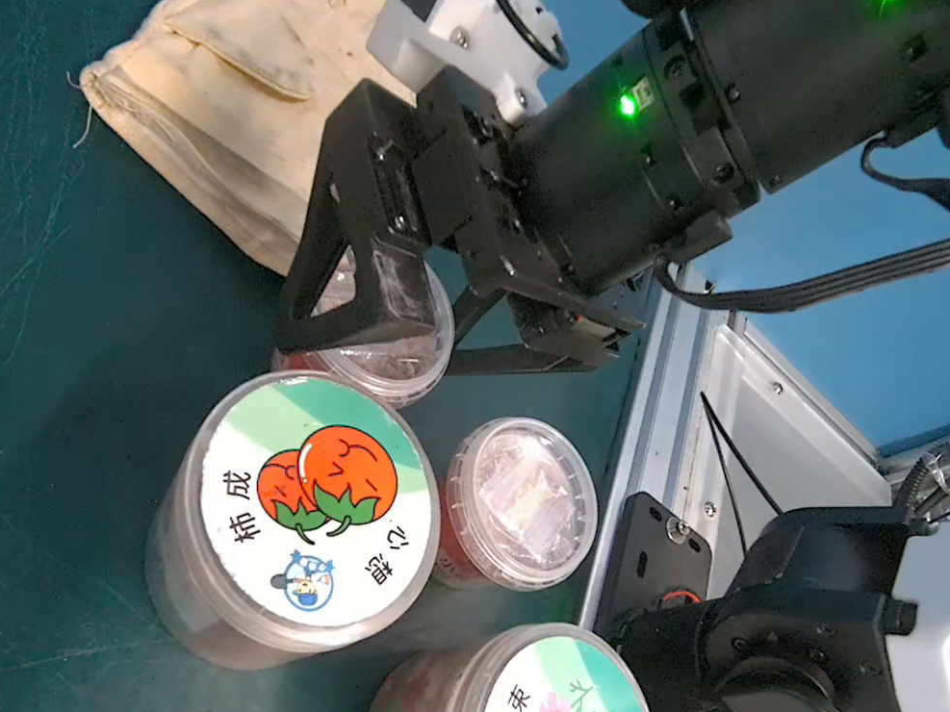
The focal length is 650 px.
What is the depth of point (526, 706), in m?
0.217
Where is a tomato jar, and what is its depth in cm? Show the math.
Location: (294, 533)
Opposite edges: (178, 472), (419, 593)
Span in pixels = sqrt((419 - 178)**2 + (593 - 472)**2) = 270 px
Physical span ~ 8.0 cm
Distance from the camera = focal length * physical span / span in pixels = 650 * 8.0 / 270 = 19.3 cm
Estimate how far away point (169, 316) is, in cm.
27.9
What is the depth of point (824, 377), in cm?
55.5
